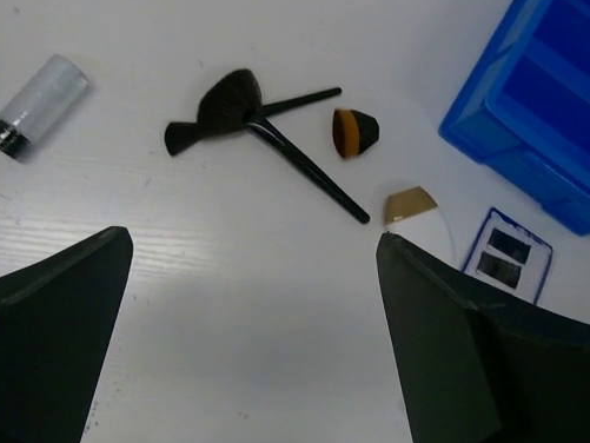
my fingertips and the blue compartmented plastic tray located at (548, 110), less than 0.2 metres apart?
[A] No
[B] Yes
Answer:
A
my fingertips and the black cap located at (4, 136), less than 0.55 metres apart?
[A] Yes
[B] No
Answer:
A
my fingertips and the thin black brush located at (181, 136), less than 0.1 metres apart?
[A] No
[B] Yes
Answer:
A
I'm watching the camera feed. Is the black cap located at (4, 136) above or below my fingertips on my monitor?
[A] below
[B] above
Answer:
B
